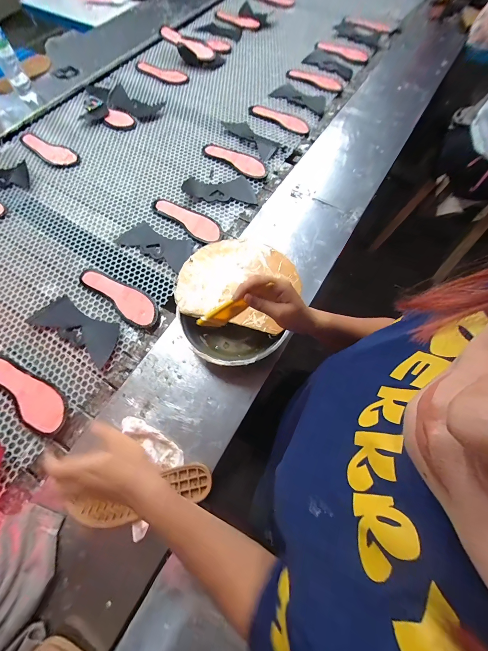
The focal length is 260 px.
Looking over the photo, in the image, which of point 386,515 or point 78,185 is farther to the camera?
point 78,185

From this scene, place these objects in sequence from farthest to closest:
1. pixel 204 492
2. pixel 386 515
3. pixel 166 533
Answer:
pixel 204 492 → pixel 166 533 → pixel 386 515

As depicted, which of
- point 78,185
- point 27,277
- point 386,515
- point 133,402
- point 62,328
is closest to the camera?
point 386,515

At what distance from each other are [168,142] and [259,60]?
572 mm

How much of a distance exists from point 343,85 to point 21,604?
1.536 m

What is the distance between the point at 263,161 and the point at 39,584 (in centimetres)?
103.0

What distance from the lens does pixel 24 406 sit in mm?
499

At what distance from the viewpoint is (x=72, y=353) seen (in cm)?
55.4

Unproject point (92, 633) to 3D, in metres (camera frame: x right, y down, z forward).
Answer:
(-0.220, 0.447, 0.371)

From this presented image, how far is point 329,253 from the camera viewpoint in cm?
61.7

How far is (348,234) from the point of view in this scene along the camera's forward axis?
2.099 feet

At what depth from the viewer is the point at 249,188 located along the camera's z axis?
0.729 meters

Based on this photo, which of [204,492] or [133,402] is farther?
[133,402]

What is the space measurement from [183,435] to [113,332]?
281mm

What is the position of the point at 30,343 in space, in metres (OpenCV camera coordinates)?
(-0.468, 0.039, 0.561)

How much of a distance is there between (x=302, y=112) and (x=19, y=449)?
120.6cm

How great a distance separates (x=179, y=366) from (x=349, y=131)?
2.962 feet

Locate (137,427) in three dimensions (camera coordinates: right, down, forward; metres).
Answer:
(-0.186, 0.180, 0.450)

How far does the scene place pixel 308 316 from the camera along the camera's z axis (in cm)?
36.7

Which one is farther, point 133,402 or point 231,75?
point 231,75

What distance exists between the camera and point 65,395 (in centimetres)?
51.7

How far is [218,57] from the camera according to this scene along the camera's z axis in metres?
0.992

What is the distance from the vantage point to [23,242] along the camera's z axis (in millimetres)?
664
